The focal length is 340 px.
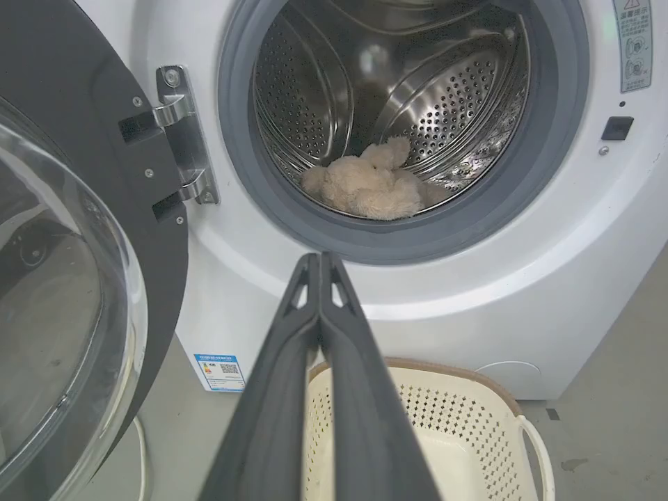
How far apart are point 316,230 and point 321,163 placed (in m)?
0.178

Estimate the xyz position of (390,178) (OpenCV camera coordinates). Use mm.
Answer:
(86, -109, 523)

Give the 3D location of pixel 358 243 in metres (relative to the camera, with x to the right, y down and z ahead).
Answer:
(0.031, -0.008, 0.438)

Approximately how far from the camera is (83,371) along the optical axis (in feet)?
0.949

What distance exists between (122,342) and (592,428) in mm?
728

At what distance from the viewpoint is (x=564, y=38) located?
0.285 meters

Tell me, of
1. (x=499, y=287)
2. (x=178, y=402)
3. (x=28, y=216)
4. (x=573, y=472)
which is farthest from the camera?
(x=178, y=402)

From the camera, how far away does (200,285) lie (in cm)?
46.6

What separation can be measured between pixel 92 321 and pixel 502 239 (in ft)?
1.441

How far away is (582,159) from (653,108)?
0.070 metres

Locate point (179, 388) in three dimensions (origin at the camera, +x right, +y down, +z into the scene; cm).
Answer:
(-31.0, 27.8, 66.9)

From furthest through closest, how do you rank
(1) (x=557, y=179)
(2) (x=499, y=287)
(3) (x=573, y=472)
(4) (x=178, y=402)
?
(4) (x=178, y=402) > (3) (x=573, y=472) > (2) (x=499, y=287) > (1) (x=557, y=179)

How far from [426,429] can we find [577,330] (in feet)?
0.921

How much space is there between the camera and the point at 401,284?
45.9cm

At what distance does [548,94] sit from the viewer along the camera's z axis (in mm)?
324

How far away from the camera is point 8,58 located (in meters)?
0.206

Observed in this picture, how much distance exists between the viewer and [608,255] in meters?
0.387

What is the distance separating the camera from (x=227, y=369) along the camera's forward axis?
578 millimetres

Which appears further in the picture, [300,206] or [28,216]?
[300,206]

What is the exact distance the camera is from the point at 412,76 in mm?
556

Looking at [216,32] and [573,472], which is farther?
[573,472]

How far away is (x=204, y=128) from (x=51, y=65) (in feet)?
0.476
